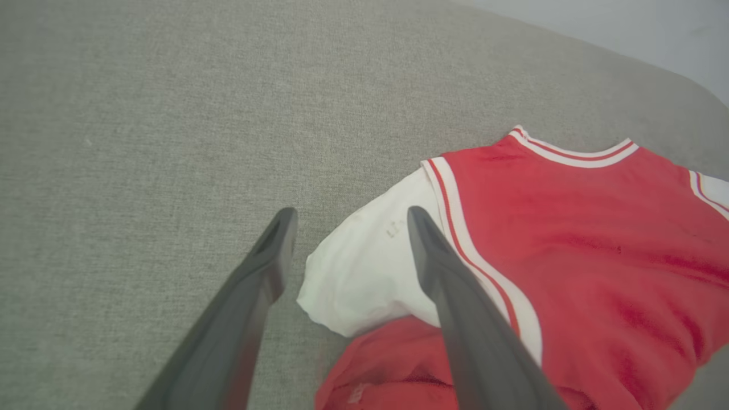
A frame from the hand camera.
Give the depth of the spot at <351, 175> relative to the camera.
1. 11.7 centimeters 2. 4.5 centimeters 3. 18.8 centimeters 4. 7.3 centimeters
3
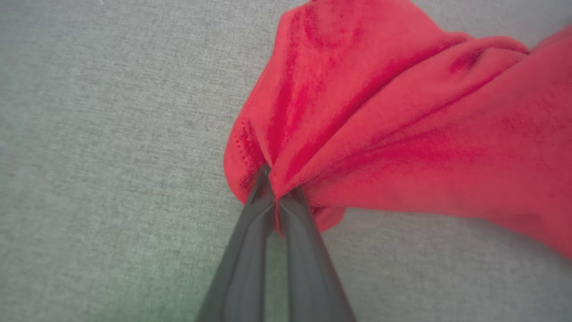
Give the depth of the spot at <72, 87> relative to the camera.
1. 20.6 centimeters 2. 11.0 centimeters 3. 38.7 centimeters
2
